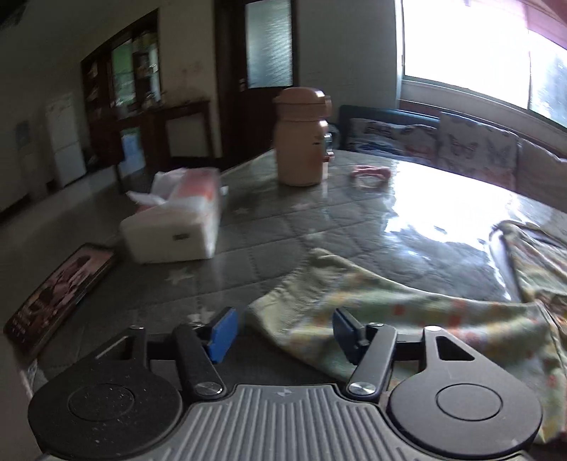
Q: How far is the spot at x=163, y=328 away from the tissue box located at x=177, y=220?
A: 10 centimetres
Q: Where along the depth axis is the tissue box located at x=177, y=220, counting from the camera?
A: 23 centimetres
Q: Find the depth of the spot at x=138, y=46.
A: 220 centimetres
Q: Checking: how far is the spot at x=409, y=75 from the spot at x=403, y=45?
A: 34 centimetres
